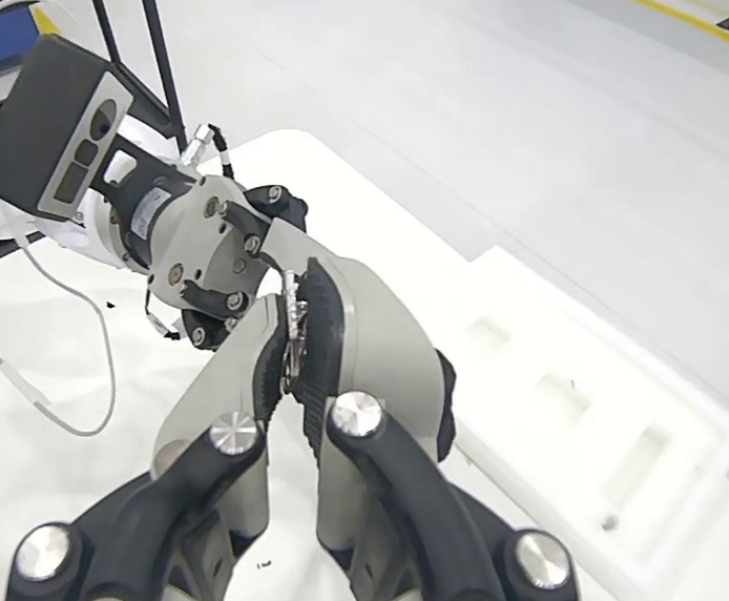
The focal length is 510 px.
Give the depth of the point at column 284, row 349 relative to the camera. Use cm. 11.4 cm.
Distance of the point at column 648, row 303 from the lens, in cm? Depth: 146.9 cm.
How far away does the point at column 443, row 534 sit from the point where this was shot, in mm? Estimated at 70 mm.
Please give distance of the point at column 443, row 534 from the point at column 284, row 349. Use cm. It comes to 5.7 cm.
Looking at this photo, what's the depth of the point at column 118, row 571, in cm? Roughly 6.0 cm.
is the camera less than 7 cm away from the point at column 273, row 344 No
